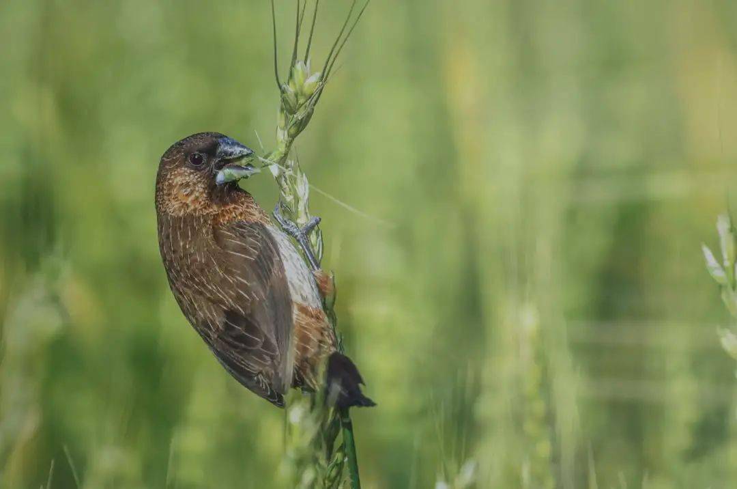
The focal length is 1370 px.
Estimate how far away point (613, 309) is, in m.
0.57
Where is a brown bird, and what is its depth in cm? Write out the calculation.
Pixel: (246, 276)
Opposite edges: (171, 148), (337, 405)
Size in the image = √((337 - 171)² + (405 - 148)²) = 306 px
Real size ≈ 11.0 cm
Distance = focal length · real size / size in the image = 1370 · 11.0 / 306 = 49.2 cm
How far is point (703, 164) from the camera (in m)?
0.59
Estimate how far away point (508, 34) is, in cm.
61.7
